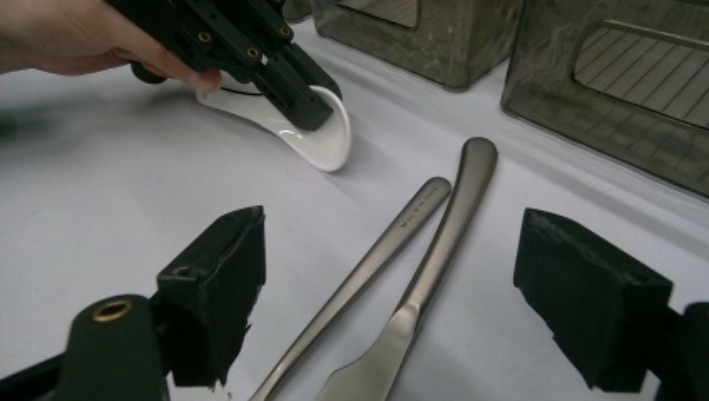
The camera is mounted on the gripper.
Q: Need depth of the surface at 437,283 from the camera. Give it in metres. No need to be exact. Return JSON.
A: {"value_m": 0.15}
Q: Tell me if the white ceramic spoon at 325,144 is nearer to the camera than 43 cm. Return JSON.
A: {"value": true}
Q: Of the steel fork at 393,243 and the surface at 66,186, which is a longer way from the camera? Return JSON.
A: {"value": "surface at 66,186"}
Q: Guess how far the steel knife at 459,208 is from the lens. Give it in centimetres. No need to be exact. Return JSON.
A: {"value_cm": 17}
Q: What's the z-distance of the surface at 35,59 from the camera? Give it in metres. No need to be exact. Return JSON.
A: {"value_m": 0.21}
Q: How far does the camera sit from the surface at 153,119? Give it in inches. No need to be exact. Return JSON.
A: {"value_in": 10}
